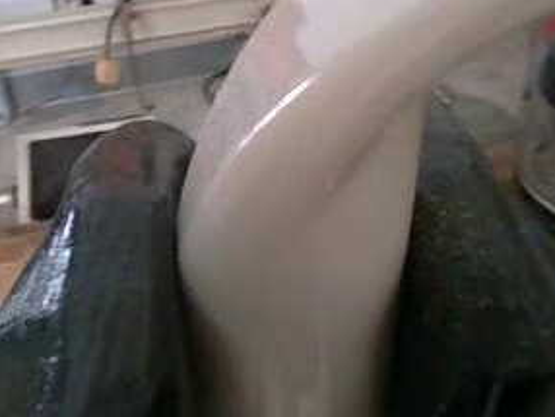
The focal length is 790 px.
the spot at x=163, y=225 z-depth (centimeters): 7.0
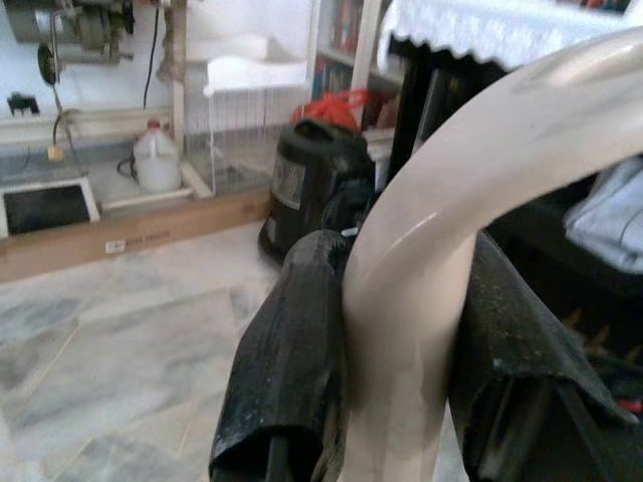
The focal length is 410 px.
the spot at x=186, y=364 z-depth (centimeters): 89.5
